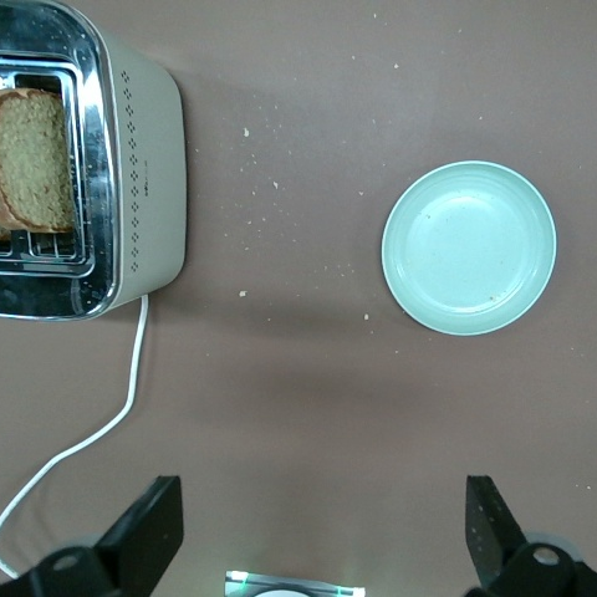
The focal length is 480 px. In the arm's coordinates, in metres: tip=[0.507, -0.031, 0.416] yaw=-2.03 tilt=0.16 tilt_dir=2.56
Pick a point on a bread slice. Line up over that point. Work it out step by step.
Bread slice: at (19, 152)
Where the gripper would land: (353, 270)
Offset right in the picture: about -0.237 m
Offset up in the picture: about 0.128 m
Picture right, in the arm's axes = (cos(yaw), sin(yaw)) = (cos(-2.03), sin(-2.03)) = (-0.443, -0.896)
Picture up, in the arm's axes = (-sin(yaw), cos(yaw)) = (0.896, -0.443)
Move = offset right * picture right + offset up * picture up = -0.237 * (-0.443, -0.896) + 0.128 * (0.896, -0.443) = (0.220, 0.156) m
New position = tip + move = (0.507, -0.031) + (0.220, 0.156) = (0.727, 0.125) m
Length of the move = sqrt(0.220^2 + 0.156^2) = 0.270 m
Lined up to begin with (within 0.02 m)? 0.270 >= 0.02, so no
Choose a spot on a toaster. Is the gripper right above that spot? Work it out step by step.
Toaster: at (123, 249)
Where the gripper would land: (353, 270)
Offset right in the picture: about -0.188 m
Offset up in the picture: about 0.051 m
Picture right, in the arm's axes = (cos(yaw), sin(yaw)) = (cos(-2.03), sin(-2.03)) = (-0.443, -0.896)
Picture up, in the arm's axes = (-sin(yaw), cos(yaw)) = (0.896, -0.443)
Move = offset right * picture right + offset up * picture up = -0.188 * (-0.443, -0.896) + 0.051 * (0.896, -0.443) = (0.129, 0.146) m
New position = tip + move = (0.507, -0.031) + (0.129, 0.146) = (0.636, 0.115) m
Length of the move = sqrt(0.129^2 + 0.146^2) = 0.195 m
Lined up (within 0.02 m)? 0.195 >= 0.02, so no
